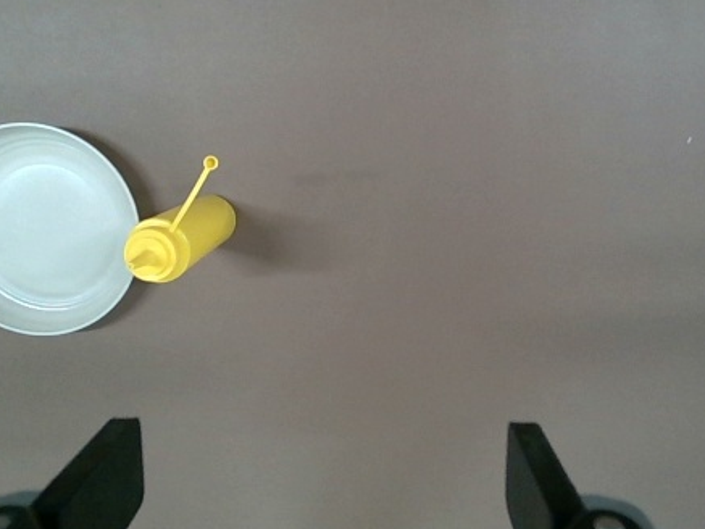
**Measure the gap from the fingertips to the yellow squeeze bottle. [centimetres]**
about 30.2 cm

